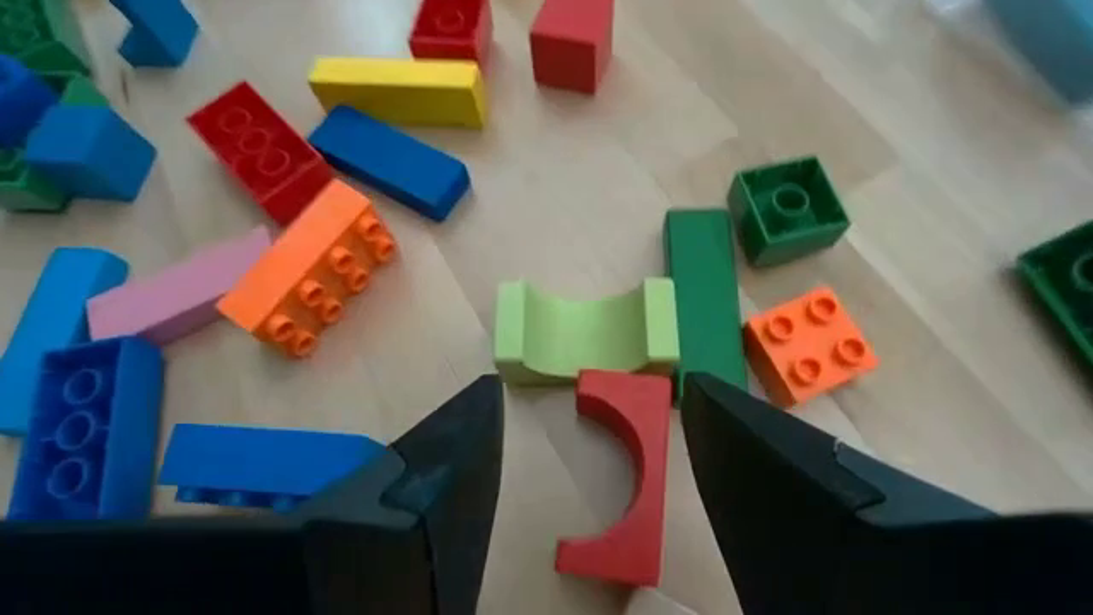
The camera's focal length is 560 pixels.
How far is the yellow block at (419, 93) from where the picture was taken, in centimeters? Looks like 24 cm.
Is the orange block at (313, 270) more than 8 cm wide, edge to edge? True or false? False
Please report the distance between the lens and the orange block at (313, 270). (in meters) I'd estimate 0.20 m.
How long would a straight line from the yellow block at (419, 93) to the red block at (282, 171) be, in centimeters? I get 7 cm.
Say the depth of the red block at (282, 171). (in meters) The depth is 0.23 m.
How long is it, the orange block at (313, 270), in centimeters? I'd put the orange block at (313, 270) at 6 cm.
